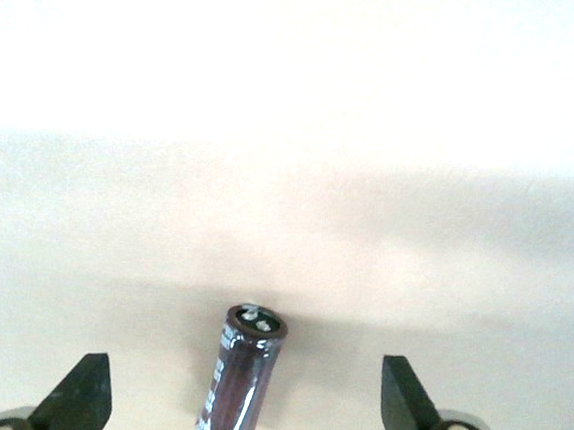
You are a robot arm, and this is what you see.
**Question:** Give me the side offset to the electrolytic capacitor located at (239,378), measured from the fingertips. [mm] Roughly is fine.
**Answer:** Probably 5 millimeters left.

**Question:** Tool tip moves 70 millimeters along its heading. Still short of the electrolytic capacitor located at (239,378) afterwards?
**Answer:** no

